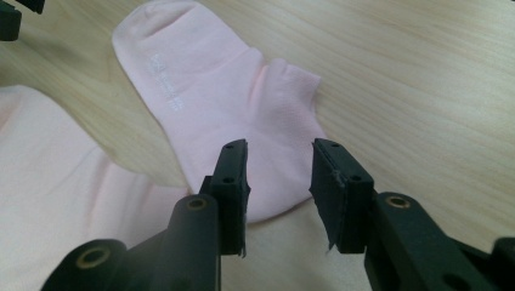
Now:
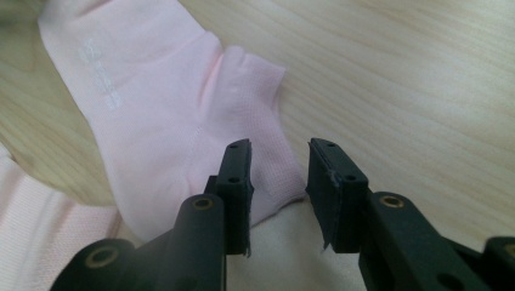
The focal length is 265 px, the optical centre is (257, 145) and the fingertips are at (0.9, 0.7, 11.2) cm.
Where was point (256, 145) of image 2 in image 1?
[298, 139]
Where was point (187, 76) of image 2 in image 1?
[237, 84]
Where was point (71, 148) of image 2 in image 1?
[145, 142]
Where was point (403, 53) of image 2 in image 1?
[422, 64]
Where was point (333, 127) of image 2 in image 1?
[362, 126]
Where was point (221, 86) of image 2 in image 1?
[268, 91]
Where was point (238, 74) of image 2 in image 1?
[282, 81]
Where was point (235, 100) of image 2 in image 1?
[280, 102]
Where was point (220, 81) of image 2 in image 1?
[266, 88]
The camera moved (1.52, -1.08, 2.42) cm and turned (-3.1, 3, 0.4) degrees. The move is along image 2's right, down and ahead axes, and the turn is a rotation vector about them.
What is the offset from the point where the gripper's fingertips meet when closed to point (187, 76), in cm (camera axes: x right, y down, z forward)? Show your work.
Same point in image 1: (237, 84)
Lens distortion: small
Without the rotation = (237, 84) rotated by (3.1, -3, -0.4) degrees = (222, 69)
Shift in x = 222 - 187 = 35 px
Pixels from centre = 222 - 257 = -35 px
Depth = (focal length * move right - pixels from centre * move ahead) / shift = (265 * 1.52 - (-35) * 2.42) / 35 = (402.8 - (-84.7)) / 35 = 487.5 / 35 = 13.9 cm
Right of the camera = (x - centre x) * depth / focal length = (187 - 257) * 13.9 / 265 = -3.7 cm
Down from the camera = (y - centre y) * depth / focal length = (76 - 145) * 13.9 / 265 = -3.6 cm
Offset = (right, down, depth) - fingertips = (-3.7, -3.6, 13.9) - (0.9, 0.7, 11.2) = (-4.6, -4.3, 2.7) cm
Would closing now pinch that exact spot? no
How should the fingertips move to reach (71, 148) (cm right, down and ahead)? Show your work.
Same point in image 1: (145, 142)
Lens distortion: small
Without the rotation = (145, 142) rotated by (3.1, -3, -0.4) degrees = (128, 128)
Shift in x = 128 - 71 = 57 px
Pixels from centre = 128 - 257 = -129 px
Depth = (focal length * move right - pixels from centre * move ahead) / shift = (265 * 1.52 - (-129) * 2.42) / 57 = (402.8 - (-312.18)) / 57 = 714.98 / 57 = 12.5 cm
Right of the camera = (x - centre x) * depth / focal length = (71 - 257) * 12.5 / 265 = -8.8 cm
Down from the camera = (y - centre y) * depth / focal length = (148 - 145) * 12.5 / 265 = 0.1 cm
Offset = (right, down, depth) - fingertips = (-8.8, 0.1, 12.5) - (0.9, 0.7, 11.2) = (-9.7, -0.6, 1.3) cm
Would closing now pinch that exact spot? no
